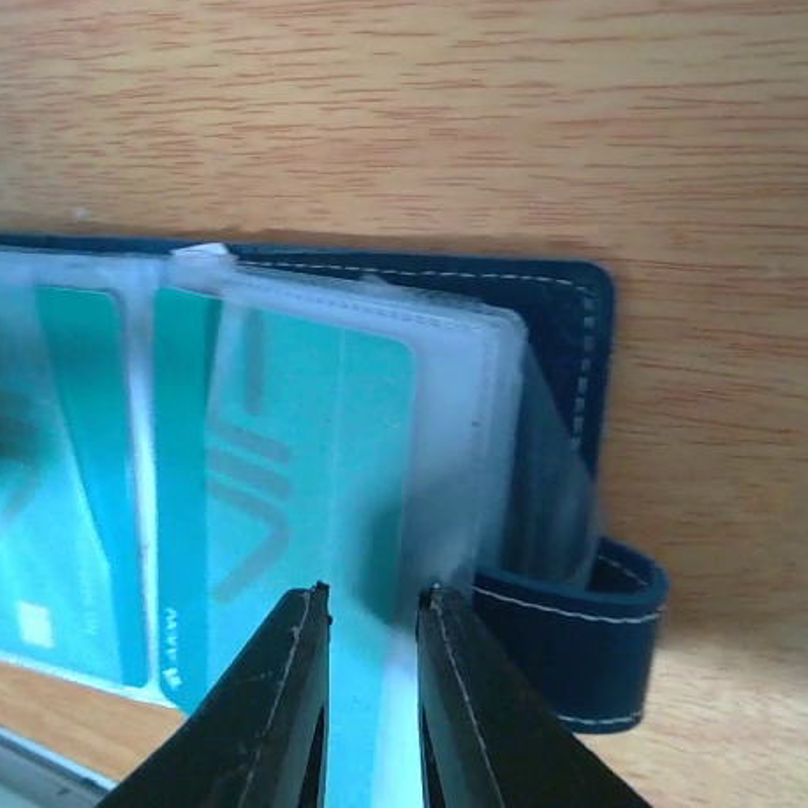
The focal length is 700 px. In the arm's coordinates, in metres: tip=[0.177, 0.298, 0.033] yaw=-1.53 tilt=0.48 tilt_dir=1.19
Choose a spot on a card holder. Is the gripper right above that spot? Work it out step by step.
Card holder: at (578, 636)
Going straight down, the gripper lands at: (400, 590)
Gap right in the picture ≈ 0.026 m
Gap up in the picture ≈ 0.000 m
Picture right, in the arm's axes = (cos(yaw), sin(yaw)) = (cos(-1.53), sin(-1.53)) = (0.041, -0.999)
Picture up, in the arm's axes = (-sin(yaw), cos(yaw)) = (0.999, 0.041)
Move = gap right * picture right + gap up * picture up = 0.026 * (0.041, -0.999) + 0.000 * (0.999, 0.041) = (0.001, -0.026) m
Target = tip + move = (0.177, 0.298) + (0.001, -0.026) = (0.178, 0.272) m
Length of the move = sqrt(0.001^2 + (-0.026)^2) = 0.026 m
Lined up (within 0.02 m)? 0.026 >= 0.02, so no
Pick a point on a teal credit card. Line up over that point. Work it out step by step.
Teal credit card: at (14, 367)
Going straight down, the gripper lands at: (400, 590)
Gap right in the picture ≈ -0.081 m
Gap up in the picture ≈ 0.025 m
Picture right, in the arm's axes = (cos(yaw), sin(yaw)) = (cos(-1.53), sin(-1.53)) = (0.041, -0.999)
Picture up, in the arm's axes = (-sin(yaw), cos(yaw)) = (0.999, 0.041)
Move = gap right * picture right + gap up * picture up = -0.081 * (0.041, -0.999) + 0.025 * (0.999, 0.041) = (0.022, 0.082) m
Target = tip + move = (0.177, 0.298) + (0.022, 0.082) = (0.199, 0.380) m
Length of the move = sqrt(0.022^2 + 0.082^2) = 0.085 m
Lined up to begin with (within 0.02 m)? 0.085 >= 0.02, so no
